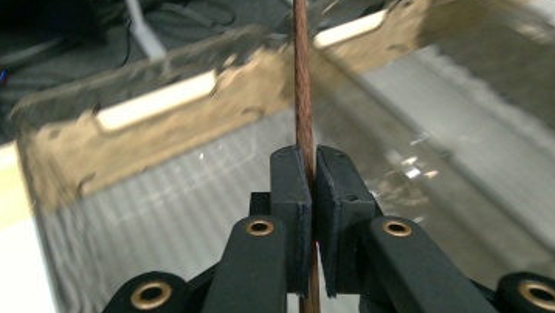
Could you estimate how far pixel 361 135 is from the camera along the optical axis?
0.181 meters

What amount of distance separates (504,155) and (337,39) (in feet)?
0.546

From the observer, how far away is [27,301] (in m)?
0.190

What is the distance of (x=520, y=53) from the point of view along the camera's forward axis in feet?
0.887

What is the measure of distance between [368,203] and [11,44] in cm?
173.2

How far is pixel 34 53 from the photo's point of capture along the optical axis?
1.336 meters

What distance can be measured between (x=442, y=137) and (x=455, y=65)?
95 millimetres

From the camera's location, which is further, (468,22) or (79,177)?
(468,22)

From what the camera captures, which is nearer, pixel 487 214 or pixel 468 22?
pixel 487 214

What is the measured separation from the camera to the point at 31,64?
4.277ft

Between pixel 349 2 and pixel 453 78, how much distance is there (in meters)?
0.127

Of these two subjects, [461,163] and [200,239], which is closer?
[200,239]

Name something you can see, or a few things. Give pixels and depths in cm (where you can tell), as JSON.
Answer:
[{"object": "ribbed bin floor", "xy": [182, 216], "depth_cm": 22.2}, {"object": "thin brown chopstick", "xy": [304, 61]}]

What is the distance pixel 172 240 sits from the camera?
21.2cm

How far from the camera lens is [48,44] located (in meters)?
1.354

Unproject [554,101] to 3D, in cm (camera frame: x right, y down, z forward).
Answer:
(22.0, -4.4, 26.5)

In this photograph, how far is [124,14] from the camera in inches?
60.34

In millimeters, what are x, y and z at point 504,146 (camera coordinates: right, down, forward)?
(183, -8, 270)
